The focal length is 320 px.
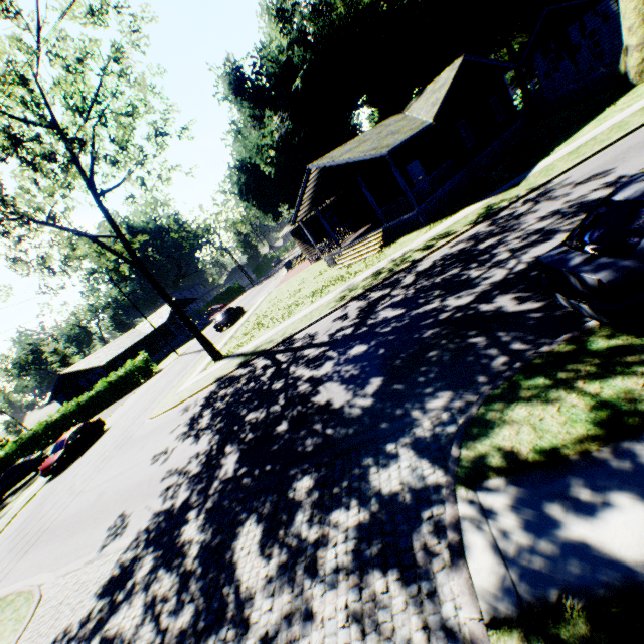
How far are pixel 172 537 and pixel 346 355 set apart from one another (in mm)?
6107

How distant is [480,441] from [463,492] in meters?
0.79

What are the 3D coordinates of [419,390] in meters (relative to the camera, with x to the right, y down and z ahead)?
(1.90, 1.35, 6.29)

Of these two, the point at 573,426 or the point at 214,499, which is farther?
the point at 214,499

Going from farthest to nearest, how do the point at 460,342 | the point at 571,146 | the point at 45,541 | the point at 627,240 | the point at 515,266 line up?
the point at 571,146 → the point at 45,541 → the point at 515,266 → the point at 460,342 → the point at 627,240

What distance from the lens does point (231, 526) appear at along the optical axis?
20.2 ft

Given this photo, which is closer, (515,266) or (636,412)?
(636,412)

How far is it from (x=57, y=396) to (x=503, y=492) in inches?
2300

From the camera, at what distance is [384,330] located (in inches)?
379

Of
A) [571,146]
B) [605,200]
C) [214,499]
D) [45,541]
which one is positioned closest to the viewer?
[605,200]

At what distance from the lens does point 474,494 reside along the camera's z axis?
3885mm

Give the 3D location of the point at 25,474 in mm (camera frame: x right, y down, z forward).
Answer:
(-25208, 12968, 27391)

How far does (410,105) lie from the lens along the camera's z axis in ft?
77.8

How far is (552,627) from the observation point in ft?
8.61

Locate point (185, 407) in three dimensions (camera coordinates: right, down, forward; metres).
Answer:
(-6.95, 4.34, 16.42)

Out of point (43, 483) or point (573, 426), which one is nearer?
point (573, 426)

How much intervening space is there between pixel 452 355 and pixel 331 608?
4.65 metres

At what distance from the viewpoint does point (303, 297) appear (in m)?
22.2

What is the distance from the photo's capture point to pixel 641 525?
110 inches

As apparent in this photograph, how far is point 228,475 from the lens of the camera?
7.95 m

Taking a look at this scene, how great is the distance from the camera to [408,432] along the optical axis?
5.53 m

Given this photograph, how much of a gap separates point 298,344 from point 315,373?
3.90 metres

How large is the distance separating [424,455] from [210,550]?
14.2 ft
